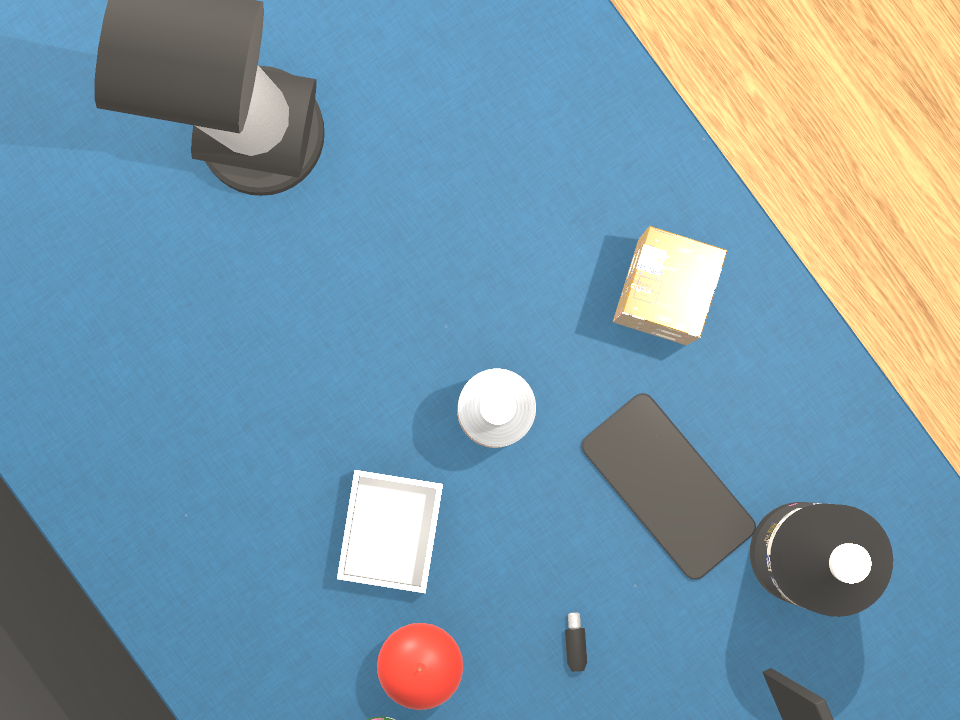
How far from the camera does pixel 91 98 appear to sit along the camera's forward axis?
249.4 centimetres

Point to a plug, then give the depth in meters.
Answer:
(575, 644), 2.463 meters

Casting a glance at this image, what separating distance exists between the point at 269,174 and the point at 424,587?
1.236ft

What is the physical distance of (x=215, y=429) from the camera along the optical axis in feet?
8.150

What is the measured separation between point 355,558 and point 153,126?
0.413 metres

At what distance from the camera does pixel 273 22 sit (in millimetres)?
2499

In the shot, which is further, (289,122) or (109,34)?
(289,122)

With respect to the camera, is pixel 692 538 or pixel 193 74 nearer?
pixel 193 74

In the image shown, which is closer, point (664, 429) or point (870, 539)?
point (870, 539)

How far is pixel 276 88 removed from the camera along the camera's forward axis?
226.5 cm

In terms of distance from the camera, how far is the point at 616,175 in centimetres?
249.8

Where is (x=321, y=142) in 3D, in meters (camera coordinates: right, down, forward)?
(-0.136, -0.186, 2.464)

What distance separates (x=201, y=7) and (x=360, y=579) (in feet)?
2.649

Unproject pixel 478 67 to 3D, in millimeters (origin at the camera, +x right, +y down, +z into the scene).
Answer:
(-1, -254, 2500)

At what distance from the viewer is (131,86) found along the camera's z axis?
1.755 meters

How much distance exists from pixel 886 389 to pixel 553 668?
1.234 ft

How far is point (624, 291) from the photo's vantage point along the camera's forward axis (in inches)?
96.25

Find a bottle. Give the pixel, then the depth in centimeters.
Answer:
[496,408], 235.0 centimeters

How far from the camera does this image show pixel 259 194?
2478 millimetres
